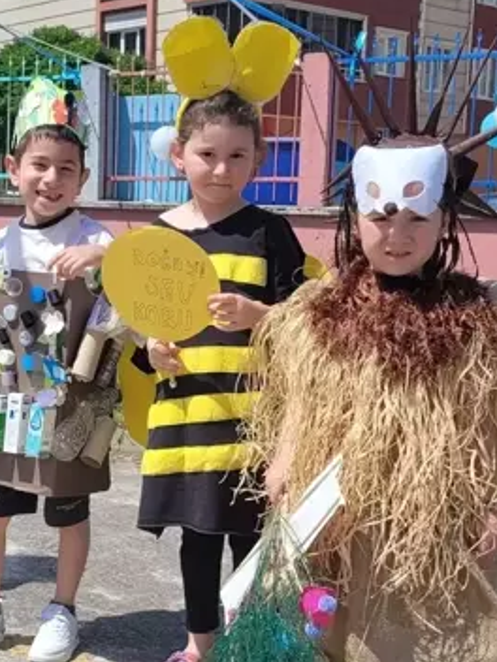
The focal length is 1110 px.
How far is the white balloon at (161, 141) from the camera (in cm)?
314.0
